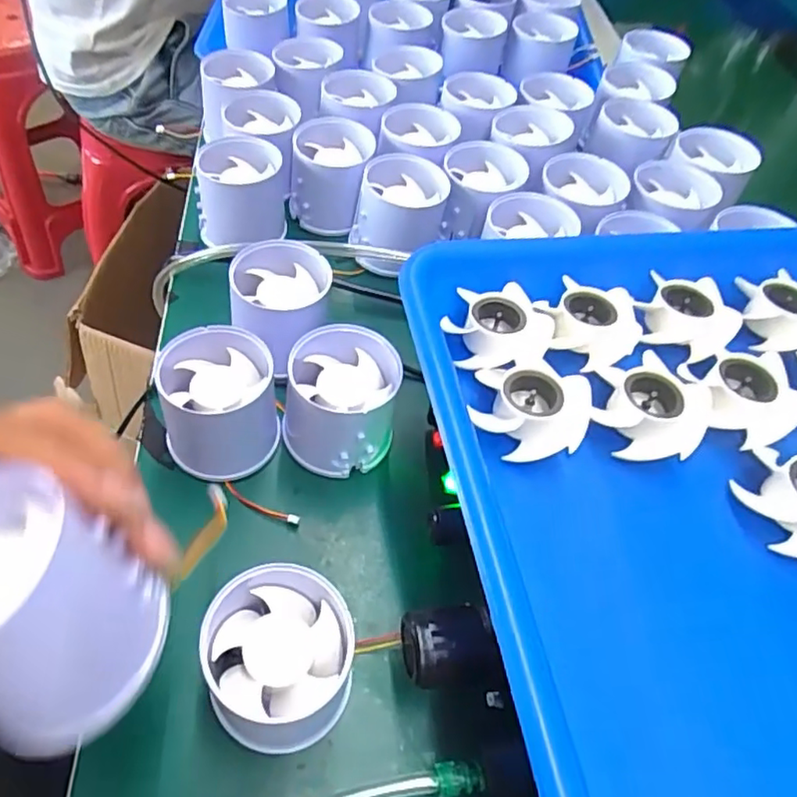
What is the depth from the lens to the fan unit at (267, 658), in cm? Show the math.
Edges: (277, 562), (277, 755)
Physical span across the line of sight ≈ 7.2 cm
Apparent span = 755 - 562 = 193 px
Focal length ≈ 620 px
Depth = focal length · physical span / apparent span = 620 · 7.2 / 193 = 23.1 cm
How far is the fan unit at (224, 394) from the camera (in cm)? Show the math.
Edges: (215, 324), (215, 482)
Physical span across the line of sight ≈ 7.6 cm
Apparent span = 482 - 324 = 158 px
Depth = focal length · physical span / apparent span = 620 · 7.6 / 158 = 29.8 cm
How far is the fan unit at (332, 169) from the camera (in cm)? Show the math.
Edges: (332, 116), (332, 237)
Physical span across the line of sight ≈ 7.8 cm
Apparent span = 237 - 116 = 121 px
Depth = focal length · physical span / apparent span = 620 · 7.8 / 121 = 40.0 cm
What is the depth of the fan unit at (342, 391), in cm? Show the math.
Edges: (342, 323), (342, 479)
Physical span across the line of sight ≈ 7.5 cm
Apparent span = 479 - 323 = 156 px
Depth = focal length · physical span / apparent span = 620 · 7.5 / 156 = 29.8 cm
